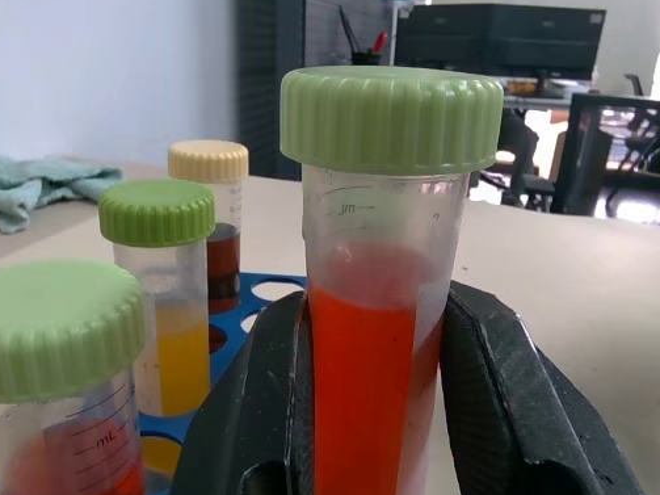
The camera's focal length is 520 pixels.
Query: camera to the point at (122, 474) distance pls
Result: 10.9 cm
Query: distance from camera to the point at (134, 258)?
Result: 15.1 cm
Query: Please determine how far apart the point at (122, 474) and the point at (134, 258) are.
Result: 6.3 cm
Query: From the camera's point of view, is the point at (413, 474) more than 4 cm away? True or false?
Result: true
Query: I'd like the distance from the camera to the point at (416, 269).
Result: 7.9 cm
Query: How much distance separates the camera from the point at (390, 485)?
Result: 9.3 cm
